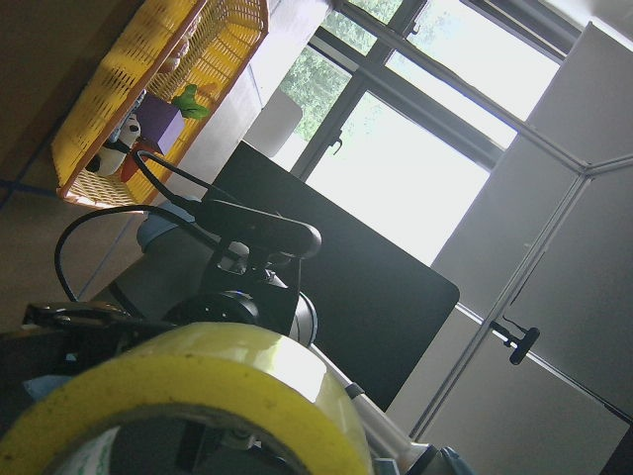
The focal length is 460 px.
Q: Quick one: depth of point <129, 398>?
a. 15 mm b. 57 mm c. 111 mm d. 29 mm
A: c
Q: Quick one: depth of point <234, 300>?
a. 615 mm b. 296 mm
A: b
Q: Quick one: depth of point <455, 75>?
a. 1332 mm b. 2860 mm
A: a
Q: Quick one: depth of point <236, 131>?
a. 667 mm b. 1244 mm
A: b
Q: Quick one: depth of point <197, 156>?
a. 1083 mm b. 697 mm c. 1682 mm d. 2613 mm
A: a
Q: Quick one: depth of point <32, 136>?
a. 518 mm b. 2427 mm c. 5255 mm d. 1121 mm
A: a
